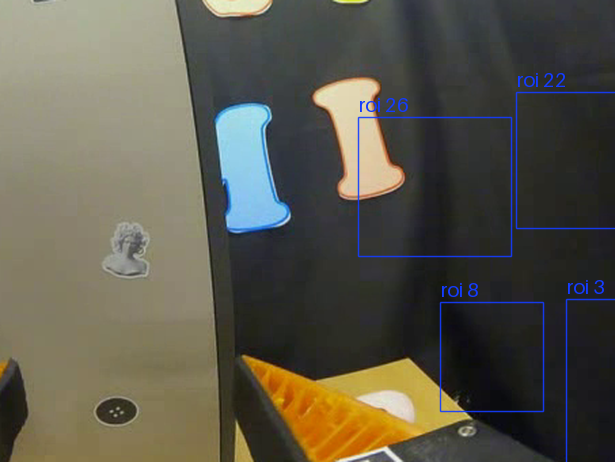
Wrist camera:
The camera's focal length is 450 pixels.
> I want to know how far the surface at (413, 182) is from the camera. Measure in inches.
The photo places the surface at (413, 182) at a depth of 40.4 inches.
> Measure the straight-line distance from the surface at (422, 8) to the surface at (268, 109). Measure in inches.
The straight-line distance between the surface at (422, 8) and the surface at (268, 109) is 22.1 inches.
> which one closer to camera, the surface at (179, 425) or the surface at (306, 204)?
Weighing the surface at (179, 425) against the surface at (306, 204) for camera distance, the nearer is the surface at (179, 425).
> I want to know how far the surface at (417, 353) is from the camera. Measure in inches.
Measured from the camera, the surface at (417, 353) is 42.3 inches away.
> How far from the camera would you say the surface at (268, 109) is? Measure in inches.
In this image, the depth of the surface at (268, 109) is roughly 37.5 inches.
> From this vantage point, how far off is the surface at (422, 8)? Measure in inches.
The surface at (422, 8) lies at roughly 40.1 inches from the camera.
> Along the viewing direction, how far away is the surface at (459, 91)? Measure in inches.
The surface at (459, 91) sits 38.9 inches from the camera.
